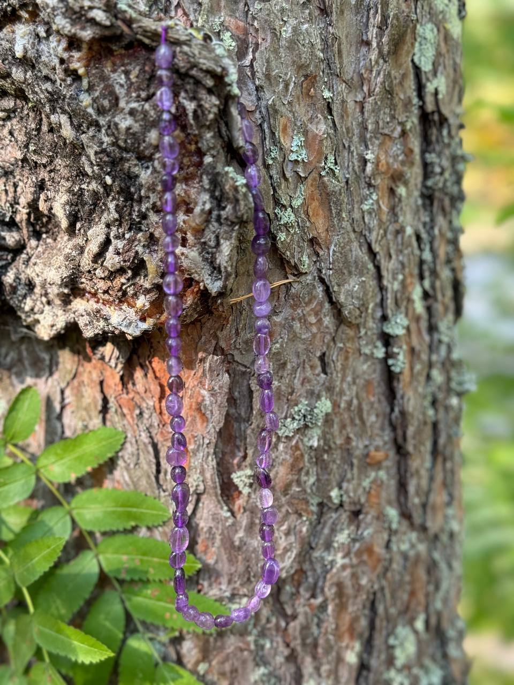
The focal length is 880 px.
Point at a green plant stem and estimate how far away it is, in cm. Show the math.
Pixel: (90, 545)
Endpoints: (12, 444), (160, 662)
Span in the image = √((160 - 12)² + (662 - 444)²) = 263 px
True span ≈ 10.5 cm
Distance from the camera = focal length × true span / span in the image = 880 × 10.5 / 263 = 35.1 cm
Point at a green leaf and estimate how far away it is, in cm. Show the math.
Pixel: (116, 509)
Endpoints: (71, 508), (168, 511)
Span in the image = √((168 - 71)² + (511 - 508)²) = 97 px
True span ≈ 3.8 cm
Distance from the camera = focal length × true span / span in the image = 880 × 3.8 / 97 = 34.5 cm
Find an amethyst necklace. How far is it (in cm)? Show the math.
Pixel: (176, 363)
Endpoints: (164, 26), (229, 622)
Span in the image = √((229 - 164)² + (622 - 26)²) = 600 px
True span ≈ 21.4 cm
Distance from the camera = focal length × true span / span in the image = 880 × 21.4 / 600 = 31.4 cm
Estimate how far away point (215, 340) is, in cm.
32.1
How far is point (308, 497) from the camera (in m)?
0.352
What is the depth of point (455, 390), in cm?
40.6
